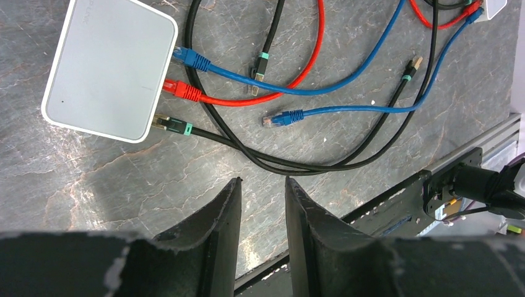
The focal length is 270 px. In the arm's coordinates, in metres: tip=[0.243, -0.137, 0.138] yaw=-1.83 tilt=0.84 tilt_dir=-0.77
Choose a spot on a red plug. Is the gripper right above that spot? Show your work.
Red plug: at (182, 91)
Spot straight below the gripper: (199, 147)
Error right in the image ≈ -0.017 m
Error up in the image ≈ 0.052 m
Image right, in the arm's axes = (cos(yaw), sin(yaw)) = (cos(-1.83), sin(-1.83)) = (-0.256, -0.967)
Image up, in the arm's axes = (-sin(yaw), cos(yaw)) = (0.967, -0.256)
Move = error right * image right + error up * image up = -0.017 * (-0.256, -0.967) + 0.052 * (0.967, -0.256) = (0.055, 0.003) m
Goal = tip + move = (0.243, -0.137) + (0.055, 0.003) = (0.298, -0.134) m
Distance to move = sqrt(0.055^2 + 0.003^2) = 0.055 m
Lined up (within 0.02 m)? 0.055 >= 0.02, so no
